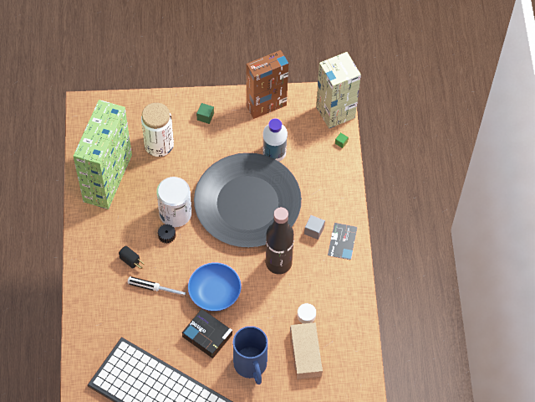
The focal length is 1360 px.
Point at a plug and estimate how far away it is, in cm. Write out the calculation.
Location: (129, 257)
Edges: (120, 250), (142, 267)
Size in pixels = √((142 - 120)² + (267 - 250)²) = 28 px
Actual size ≈ 6.3 cm
Distance from the camera = focal length · actual size / size in pixels = 1360 · 6.3 / 28 = 306.0 cm
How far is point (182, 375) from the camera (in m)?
2.919
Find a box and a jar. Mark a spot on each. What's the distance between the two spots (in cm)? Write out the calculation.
Box: pixel (206, 333), depth ≈ 295.0 cm
Jar: pixel (157, 129), depth ≈ 308.8 cm
Offset across the image ≈ 46.4 cm
Depth offset = 308.8 - 295.0 = 13.8 cm
Total distance = √(offset across the image² + depth offset²) = √(46.4² + 13.8²) = 48.4 cm
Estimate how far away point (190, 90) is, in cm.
328.5
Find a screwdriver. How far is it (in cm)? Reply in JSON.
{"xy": [152, 286], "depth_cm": 301.3}
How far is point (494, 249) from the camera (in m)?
3.427
